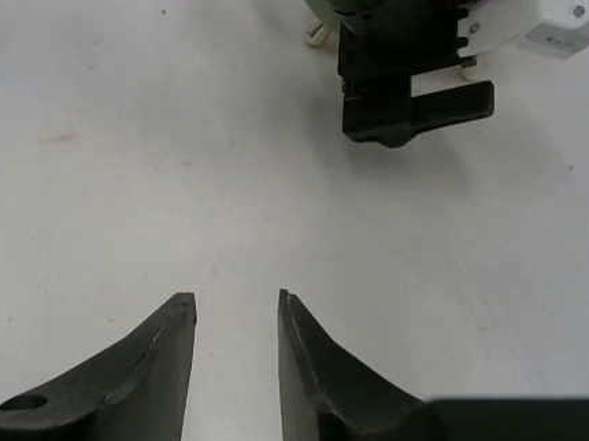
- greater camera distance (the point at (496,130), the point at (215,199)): point at (496,130)
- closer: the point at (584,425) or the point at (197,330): point at (584,425)
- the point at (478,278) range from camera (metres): 0.41
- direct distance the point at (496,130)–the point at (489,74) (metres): 0.08
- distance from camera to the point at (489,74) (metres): 0.55
